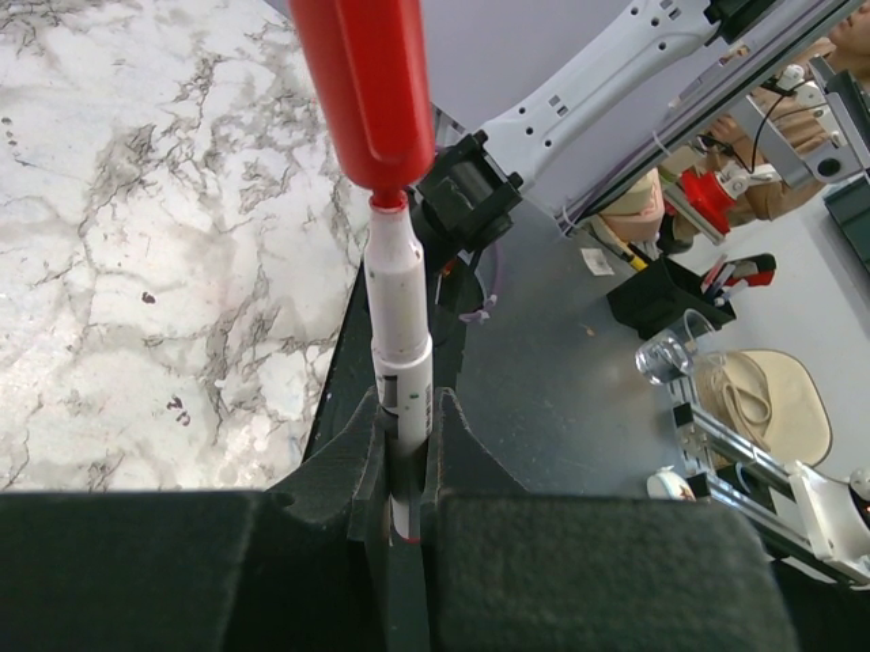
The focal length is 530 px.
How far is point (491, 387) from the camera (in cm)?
54.5
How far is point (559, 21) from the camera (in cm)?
64.9
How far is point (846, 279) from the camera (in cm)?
226.7
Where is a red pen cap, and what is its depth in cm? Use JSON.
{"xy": [363, 50], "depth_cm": 5.0}
